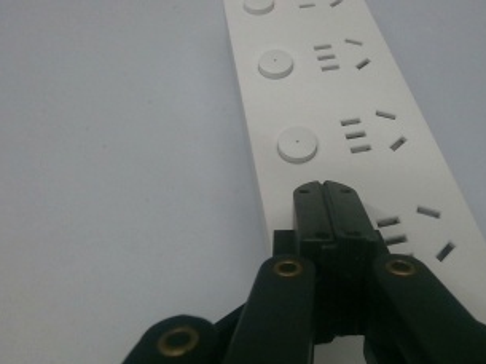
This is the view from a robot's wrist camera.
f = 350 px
- What's the distance from my viewpoint to the round button? Round it.
- 12 centimetres
